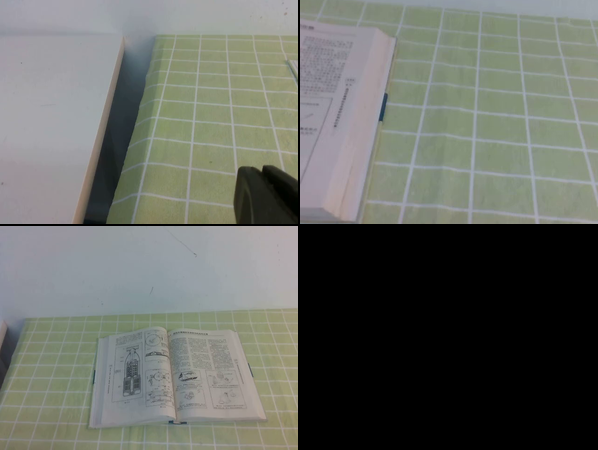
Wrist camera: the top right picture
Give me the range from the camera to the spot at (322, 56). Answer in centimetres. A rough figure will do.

44 centimetres

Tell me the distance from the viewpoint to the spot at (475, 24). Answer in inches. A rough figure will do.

22 inches

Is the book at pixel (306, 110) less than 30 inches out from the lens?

Yes

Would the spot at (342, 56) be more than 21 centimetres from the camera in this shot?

Yes

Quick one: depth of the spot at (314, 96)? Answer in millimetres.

389 millimetres

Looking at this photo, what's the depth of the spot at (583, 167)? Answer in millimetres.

369 millimetres

